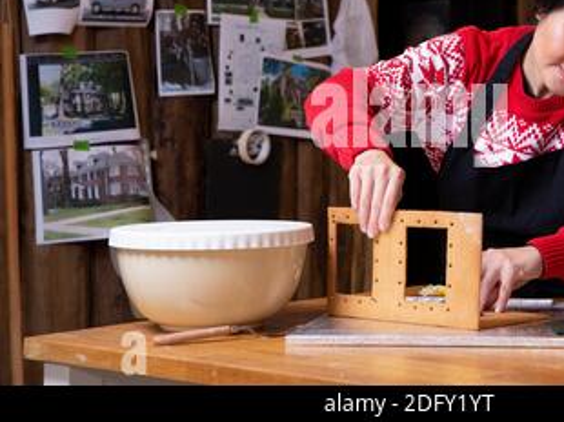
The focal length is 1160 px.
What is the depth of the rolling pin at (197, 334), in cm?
156.1
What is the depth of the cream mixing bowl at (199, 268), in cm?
158.7
